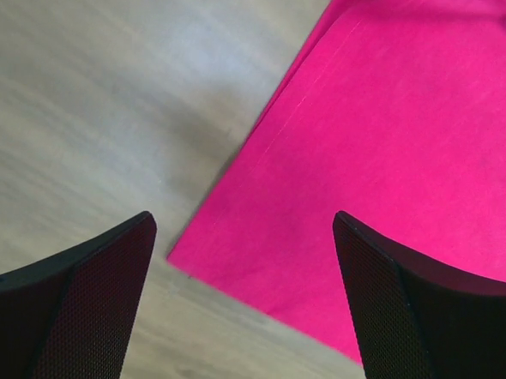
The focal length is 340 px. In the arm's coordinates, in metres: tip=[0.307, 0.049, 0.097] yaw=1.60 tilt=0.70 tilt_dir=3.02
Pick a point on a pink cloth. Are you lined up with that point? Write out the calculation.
Pink cloth: at (394, 125)
Spot straight below the gripper: (232, 177)
Error right in the picture ≈ 0.114 m
Error up in the picture ≈ 0.034 m
Picture right, in the arm's axes = (cos(yaw), sin(yaw)) = (cos(1.60), sin(1.60)) = (-0.029, 1.000)
Picture up, in the arm's axes = (-sin(yaw), cos(yaw)) = (-1.000, -0.029)
Move = error right × picture right + error up × picture up = 0.114 × (-0.029, 1.000) + 0.034 × (-1.000, -0.029) = (-0.037, 0.113) m
Goal = tip + move = (0.307, 0.049) + (-0.037, 0.113) = (0.270, 0.162) m
Length of the move = √((-0.037)² + 0.113²) = 0.119 m
Lined up (within 0.02 m)? 0.119 ≥ 0.02, so no
